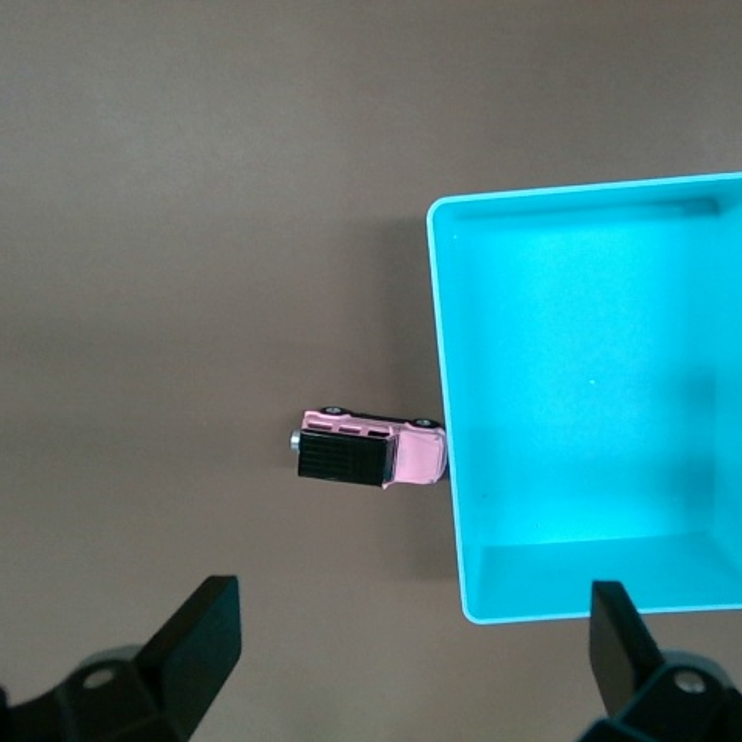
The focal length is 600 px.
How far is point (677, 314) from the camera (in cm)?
50.7
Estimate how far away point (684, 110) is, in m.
0.475
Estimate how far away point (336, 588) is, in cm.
57.4
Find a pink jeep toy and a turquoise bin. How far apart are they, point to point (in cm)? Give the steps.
Pink jeep toy: pixel (340, 444), depth ≈ 49.1 cm
Turquoise bin: pixel (612, 316), depth ≈ 51.0 cm
Gap across the image ≈ 25.2 cm
Depth gap = 51.0 - 49.1 = 1.9 cm
Distance = √(gap across the image² + depth gap²) = √(25.2² + 1.9²) = 25.3 cm
